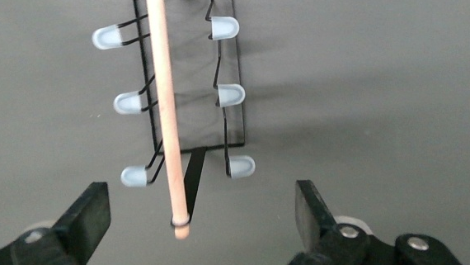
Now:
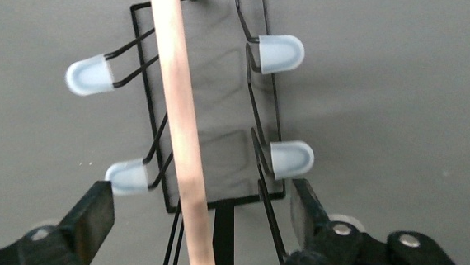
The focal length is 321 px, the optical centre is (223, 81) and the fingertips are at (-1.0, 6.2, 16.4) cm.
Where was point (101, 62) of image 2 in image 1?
[114, 29]
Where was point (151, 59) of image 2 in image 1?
[145, 34]
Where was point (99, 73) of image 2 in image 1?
[113, 36]
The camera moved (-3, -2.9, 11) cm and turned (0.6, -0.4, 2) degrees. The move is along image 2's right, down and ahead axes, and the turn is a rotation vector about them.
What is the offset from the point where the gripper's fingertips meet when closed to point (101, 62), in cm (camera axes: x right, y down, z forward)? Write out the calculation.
In image 1: (114, 29)
Lens distortion: small
With the camera's turn undone = (114, 29) rotated by (-0.6, 0.4, -2) degrees = (115, 36)
Parallax in y = 36 - 62 = -26 px
Pixels from centre = 36 - 81 = -45 px
Depth = (focal length × move down - pixels from centre × move ahead) / parallax = (321 × (-2.9) - (-45) × 11) / (-26) = (-930.9 - (-495)) / (-26) = -435.9 / (-26) = 16.8 cm
Right of the camera = (x - centre x) × depth / focal length = (101 - 223) × 16.8 / 321 = -6.4 cm
Down from the camera = (y - centre y) × depth / focal length = (62 - 81) × 16.8 / 321 = -1.0 cm
From the fingertips = (right, down, depth) - fingertips = (-6.4, -1.0, 16.8) - (-1.0, 6.2, 16.4) = (-5.4, -7.2, 0.4) cm
Would closing now pinch that exact spot? no
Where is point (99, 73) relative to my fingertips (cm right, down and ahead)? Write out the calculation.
In image 1: (113, 36)
Lens distortion: small
With the camera's turn undone = (113, 36) rotated by (-0.6, 0.4, -2) degrees = (114, 43)
Parallax in y = 43 - 73 = -30 px
Pixels from centre = 43 - 81 = -38 px
Depth = (focal length × move down - pixels from centre × move ahead) / parallax = (321 × (-2.9) - (-38) × 11) / (-30) = (-930.9 - (-418)) / (-30) = -512.9 / (-30) = 17.1 cm
Right of the camera = (x - centre x) × depth / focal length = (99 - 223) × 17.1 / 321 = -6.6 cm
Down from the camera = (y - centre y) × depth / focal length = (73 - 81) × 17.1 / 321 = -0.4 cm
From the fingertips = (right, down, depth) - fingertips = (-6.6, -0.4, 17.1) - (-1.0, 6.2, 16.4) = (-5.6, -6.6, 0.7) cm
Would closing now pinch that exact spot? no
